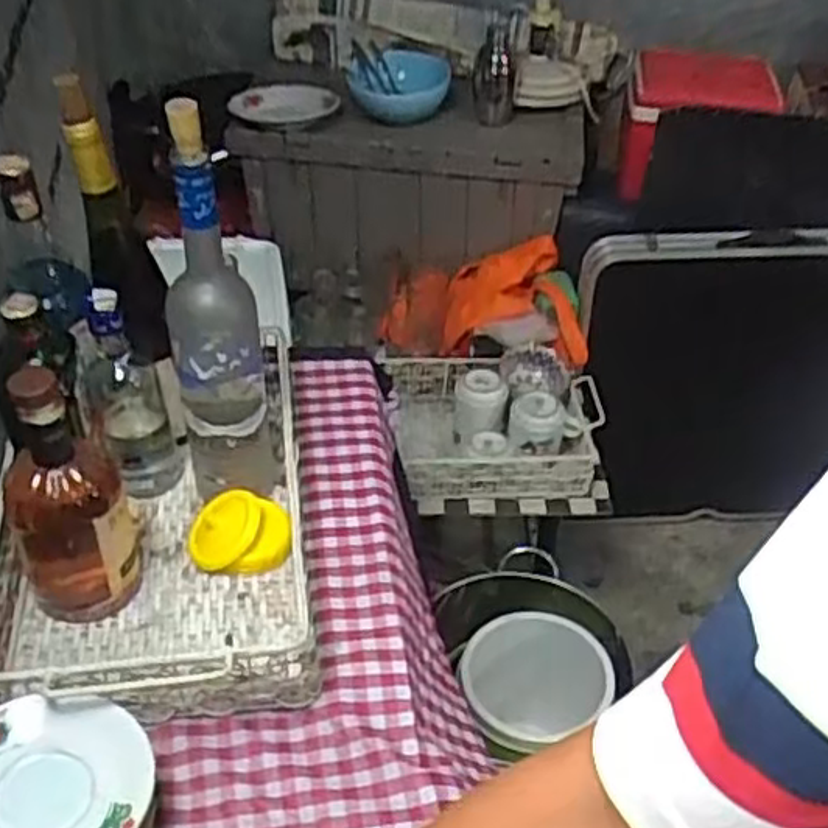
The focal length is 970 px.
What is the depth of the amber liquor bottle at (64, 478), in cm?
80.3
